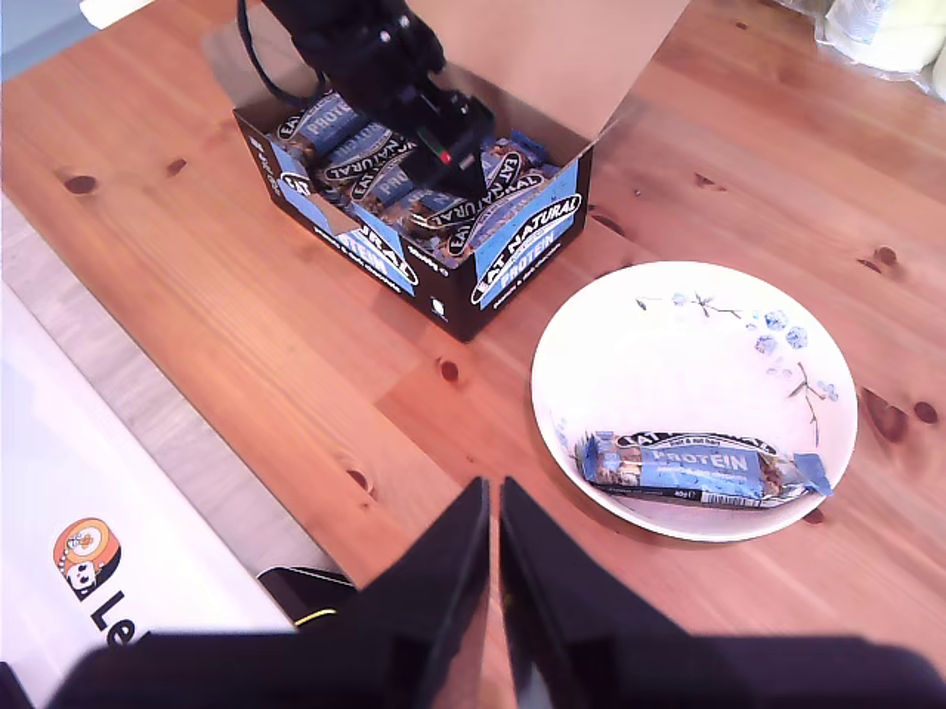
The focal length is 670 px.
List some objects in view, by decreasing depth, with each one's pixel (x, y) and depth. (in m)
cardboard snack box: [557, 73]; 0.472 m
white floral plate: [671, 346]; 0.463 m
blue protein bar: [722, 470]; 0.383 m

